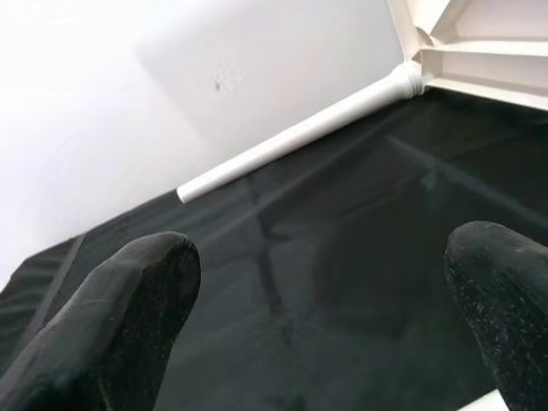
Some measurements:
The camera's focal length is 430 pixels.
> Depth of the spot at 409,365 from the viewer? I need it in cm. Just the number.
26.0
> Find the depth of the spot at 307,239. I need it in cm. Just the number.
44.8
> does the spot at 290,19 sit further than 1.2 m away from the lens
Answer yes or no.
No
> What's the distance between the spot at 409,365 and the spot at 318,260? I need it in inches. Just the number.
6.3
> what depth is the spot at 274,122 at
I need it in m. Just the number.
0.688
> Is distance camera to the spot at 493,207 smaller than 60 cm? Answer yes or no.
Yes
